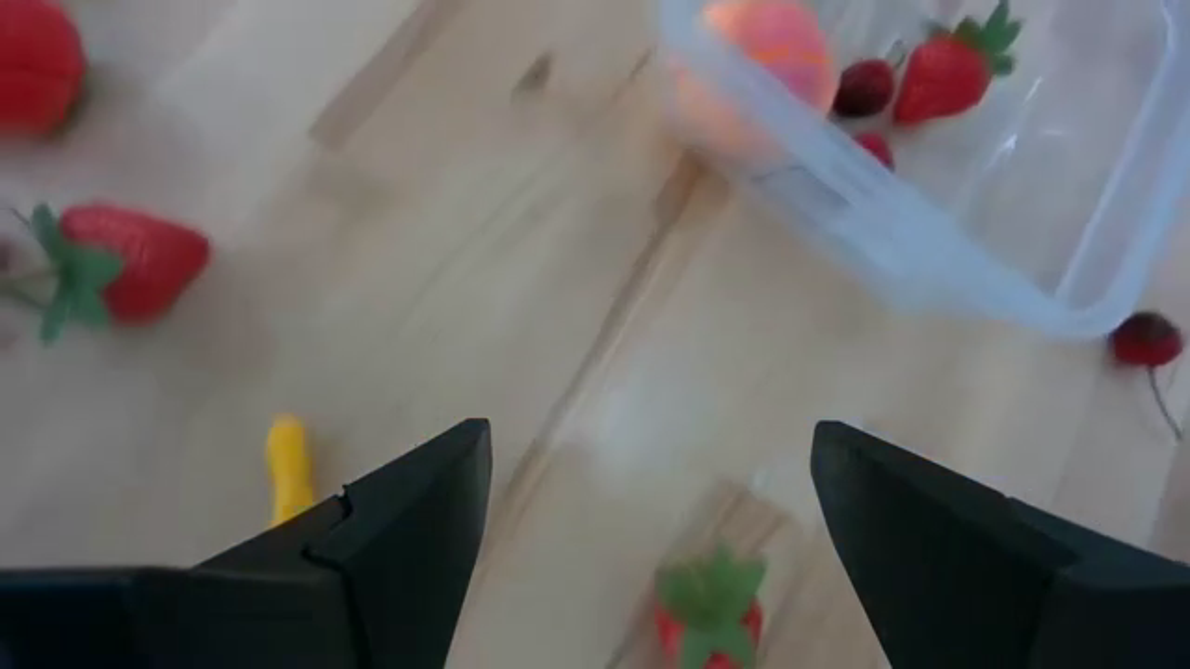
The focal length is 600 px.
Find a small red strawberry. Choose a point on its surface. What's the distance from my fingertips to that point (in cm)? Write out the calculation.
Where the fingertips would meet: pixel (655, 445), depth ~ 11.0 cm
Small red strawberry: pixel (125, 257), depth ~ 15.4 cm
Forward = object depth - fingertip depth = 15.4 - 11.0 = 4.4 cm
Right of the fingertips ~ -13.3 cm
Down from the fingertips ~ -4.1 cm
Distance = sqrt(forward**2 + right**2 + down**2) = sqrt(4.4**2 + (-13.3)**2 + (-4.1)**2) = 14.6 cm
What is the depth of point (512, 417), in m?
0.195
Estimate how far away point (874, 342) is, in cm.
22.9
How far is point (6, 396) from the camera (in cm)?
16.5
